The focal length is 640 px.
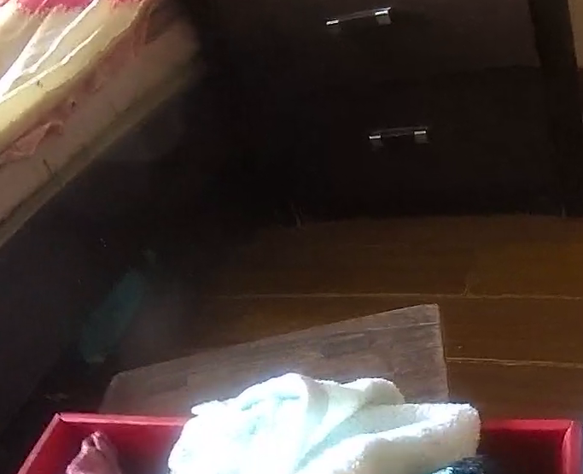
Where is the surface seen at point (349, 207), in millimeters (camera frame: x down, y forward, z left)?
(-50, 1060, -95)

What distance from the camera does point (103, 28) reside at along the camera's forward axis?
80.8 cm

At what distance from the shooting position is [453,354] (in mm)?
743

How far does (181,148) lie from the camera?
0.95m

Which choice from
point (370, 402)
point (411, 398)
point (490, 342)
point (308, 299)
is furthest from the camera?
point (308, 299)

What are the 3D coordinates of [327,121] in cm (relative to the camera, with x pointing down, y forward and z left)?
(-17.9, 97.5, -5.2)

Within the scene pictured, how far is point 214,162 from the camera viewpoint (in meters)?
1.02

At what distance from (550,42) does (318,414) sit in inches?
27.33

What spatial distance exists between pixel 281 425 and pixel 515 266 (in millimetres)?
676

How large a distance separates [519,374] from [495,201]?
0.34 metres

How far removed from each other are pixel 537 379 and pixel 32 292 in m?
0.59

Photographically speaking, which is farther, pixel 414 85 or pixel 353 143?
pixel 353 143

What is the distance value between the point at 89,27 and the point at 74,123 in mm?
152

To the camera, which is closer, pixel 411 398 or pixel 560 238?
pixel 411 398

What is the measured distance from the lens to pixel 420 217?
101.8 centimetres

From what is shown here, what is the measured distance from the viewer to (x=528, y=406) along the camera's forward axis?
63.2 centimetres

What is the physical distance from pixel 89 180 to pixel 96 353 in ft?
1.04

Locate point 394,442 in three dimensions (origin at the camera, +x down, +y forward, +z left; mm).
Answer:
(67, 200, -34)

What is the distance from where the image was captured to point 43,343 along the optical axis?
0.72 meters

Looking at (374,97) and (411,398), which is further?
(374,97)

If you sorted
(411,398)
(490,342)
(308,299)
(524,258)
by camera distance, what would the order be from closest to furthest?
(411,398)
(490,342)
(524,258)
(308,299)

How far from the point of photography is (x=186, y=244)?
3.334 ft

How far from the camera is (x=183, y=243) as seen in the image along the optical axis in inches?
39.77
